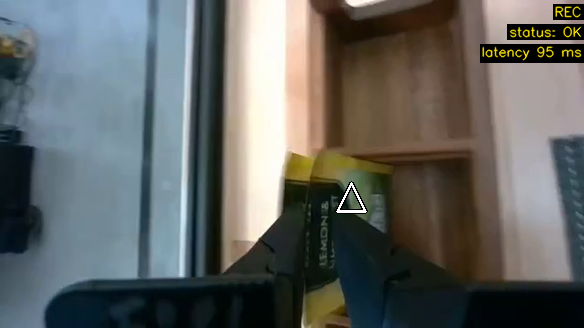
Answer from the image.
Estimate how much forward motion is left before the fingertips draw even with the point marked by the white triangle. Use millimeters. 19
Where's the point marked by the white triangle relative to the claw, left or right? right
